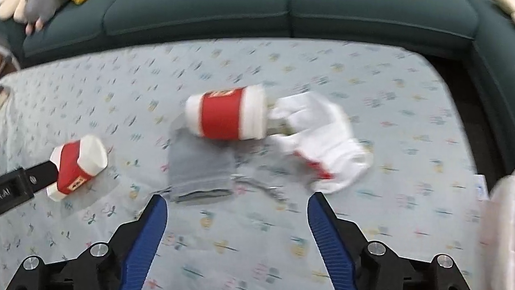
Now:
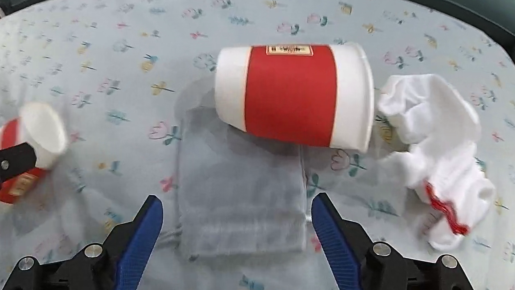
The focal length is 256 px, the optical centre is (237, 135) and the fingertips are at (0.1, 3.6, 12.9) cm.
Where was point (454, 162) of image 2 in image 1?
[324, 140]
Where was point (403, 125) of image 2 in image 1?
[288, 124]
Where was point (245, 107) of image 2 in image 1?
[201, 124]
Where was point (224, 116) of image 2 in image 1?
[192, 130]
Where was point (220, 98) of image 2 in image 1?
[189, 121]
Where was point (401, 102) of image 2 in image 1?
[287, 110]
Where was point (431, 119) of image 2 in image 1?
[309, 118]
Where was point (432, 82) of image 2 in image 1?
[310, 96]
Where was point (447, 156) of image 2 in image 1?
[317, 137]
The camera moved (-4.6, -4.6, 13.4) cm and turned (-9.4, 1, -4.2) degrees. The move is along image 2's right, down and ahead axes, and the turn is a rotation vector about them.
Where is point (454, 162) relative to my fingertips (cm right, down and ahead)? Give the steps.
Same point in image 1: (324, 140)
Lens distortion: too large to triangulate
Depth by eye ~ 10.9 cm
Right of the camera ~ 12.8 cm
Down from the camera ~ 1.6 cm
Offset = (right, down, depth) - fingertips = (12.8, 1.6, 10.9) - (0.1, 3.6, 12.9) = (12.7, -2.0, -2.0) cm
If I closed now, would that point be between the fingertips? no
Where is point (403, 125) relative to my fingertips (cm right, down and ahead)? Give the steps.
Same point in image 1: (288, 124)
Lens distortion: too large to triangulate
Depth by eye ~ 12.9 cm
Right of the camera ~ 9.9 cm
Down from the camera ~ -0.6 cm
Offset = (right, down, depth) - fingertips = (9.9, -0.6, 12.9) - (0.1, 3.6, 12.9) = (9.8, -4.2, 0.0) cm
If I closed now, would that point be between the fingertips? no
